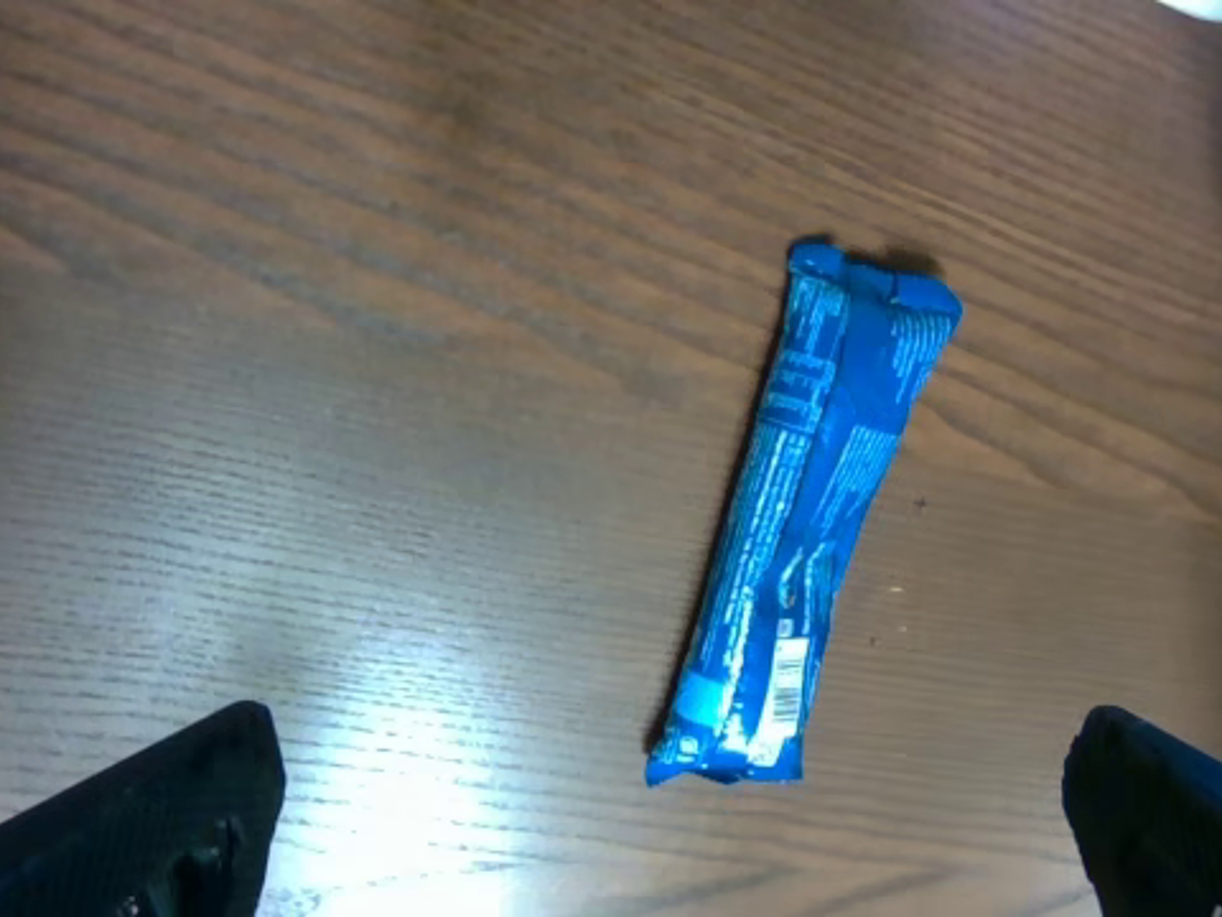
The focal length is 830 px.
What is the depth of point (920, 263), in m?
0.299
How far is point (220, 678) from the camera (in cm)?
26.5
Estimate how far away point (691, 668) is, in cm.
28.9
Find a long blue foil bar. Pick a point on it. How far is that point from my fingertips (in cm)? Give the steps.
Where the fingertips would meet: at (660, 753), depth ~ 9.5 cm
Long blue foil bar: at (874, 317), depth ~ 26.9 cm
Ahead = object depth - fingertip depth = 26.9 - 9.5 = 17.4 cm
Right of the fingertips ~ 6.8 cm
Down from the fingertips ~ -8.1 cm
Straight-line distance = sqrt(ahead**2 + right**2 + down**2) = sqrt(17.4**2 + 6.8**2 + (-8.1)**2) = 20.4 cm
